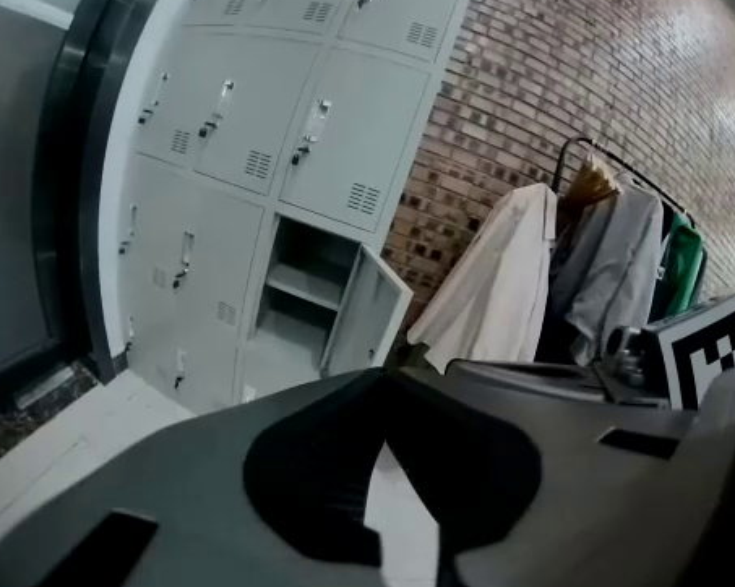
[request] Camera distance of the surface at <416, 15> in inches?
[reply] 14.0
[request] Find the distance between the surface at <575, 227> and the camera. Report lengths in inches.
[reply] 33.0
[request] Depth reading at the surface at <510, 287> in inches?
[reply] 26.0
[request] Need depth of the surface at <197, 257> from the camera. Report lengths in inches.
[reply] 25.8
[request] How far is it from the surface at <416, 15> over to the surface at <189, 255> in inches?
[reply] 36.7
